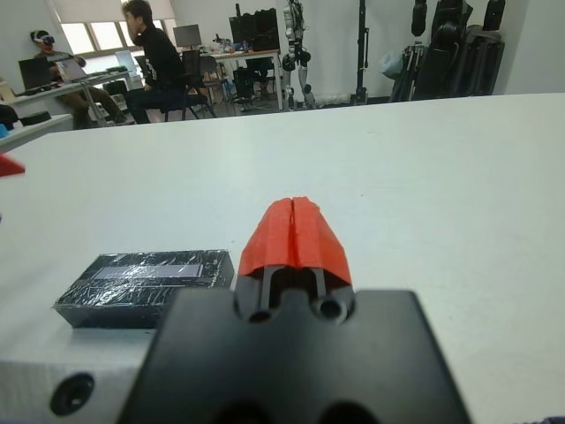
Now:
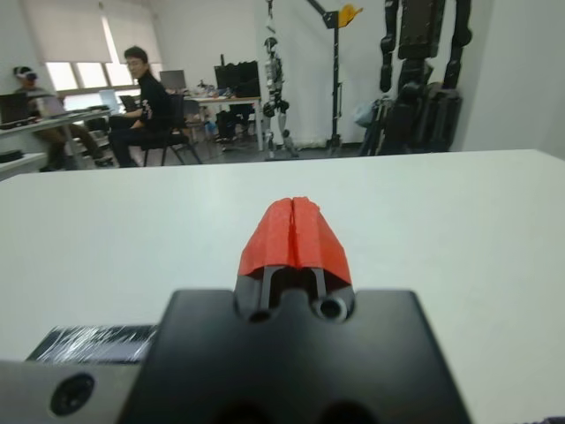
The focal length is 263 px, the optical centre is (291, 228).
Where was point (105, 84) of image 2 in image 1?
[120, 44]
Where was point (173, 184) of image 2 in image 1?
[195, 138]
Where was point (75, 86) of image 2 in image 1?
[92, 48]
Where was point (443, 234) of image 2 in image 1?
[476, 178]
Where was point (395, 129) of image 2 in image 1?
[426, 80]
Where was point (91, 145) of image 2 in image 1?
[112, 109]
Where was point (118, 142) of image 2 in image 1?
[136, 105]
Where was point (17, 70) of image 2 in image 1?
[34, 34]
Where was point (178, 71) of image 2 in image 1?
[192, 26]
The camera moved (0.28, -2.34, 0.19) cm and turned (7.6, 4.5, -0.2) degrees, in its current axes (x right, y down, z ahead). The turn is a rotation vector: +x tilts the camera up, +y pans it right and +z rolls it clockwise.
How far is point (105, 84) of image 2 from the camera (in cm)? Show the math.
In image 1: (120, 44)
Lens distortion: small
Corrected for the turn = (120, 44) rotated by (-7.6, -4.5, 0.2) degrees = (105, 83)
Disparity in y = 83 - 84 = -1 px, too small to triangulate
Depth by eye ≈ 370.8 cm
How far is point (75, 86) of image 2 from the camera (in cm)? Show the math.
In image 1: (92, 48)
Lens distortion: small
Corrected for the turn = (92, 48) rotated by (-7.6, -4.5, 0.2) degrees = (76, 85)
Disparity in x = 76 - 75 = 1 px, too small to triangulate
Depth by eye ≈ 334.6 cm
